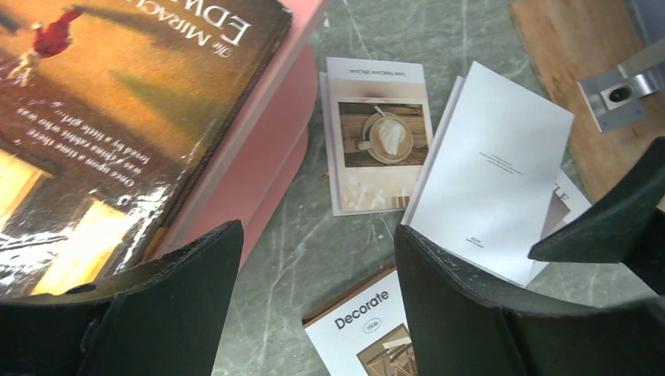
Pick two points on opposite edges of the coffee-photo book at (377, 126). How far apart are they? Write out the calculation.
True size: about 22.2 cm
Edge pixels: (371, 61), (386, 211)
Size in the image = sqrt((386 - 371)^2 + (211 - 61)^2) = 151 px
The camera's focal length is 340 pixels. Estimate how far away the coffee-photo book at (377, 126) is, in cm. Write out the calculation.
Depth = focal length * true size / size in the image = 340 * 22.2 / 151 = 50.0 cm
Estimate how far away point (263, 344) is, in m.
0.468
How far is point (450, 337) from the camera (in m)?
0.081
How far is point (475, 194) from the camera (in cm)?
44.8
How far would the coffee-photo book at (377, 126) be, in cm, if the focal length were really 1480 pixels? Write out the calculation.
Depth = focal length * true size / size in the image = 1480 * 22.2 / 151 = 217.6 cm
